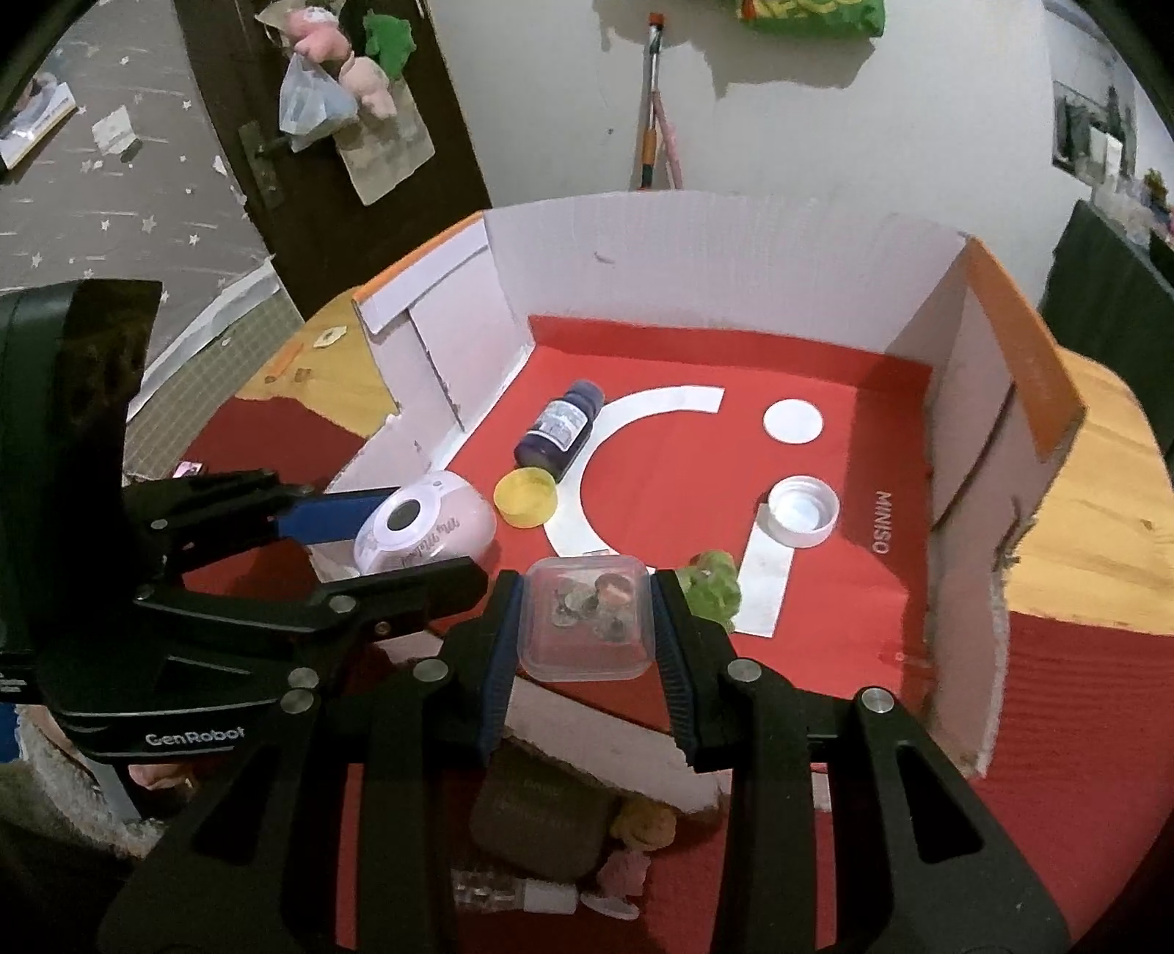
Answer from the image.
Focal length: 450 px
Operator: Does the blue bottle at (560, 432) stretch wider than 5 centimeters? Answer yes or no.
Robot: No
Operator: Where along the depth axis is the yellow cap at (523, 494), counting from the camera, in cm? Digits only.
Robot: 22
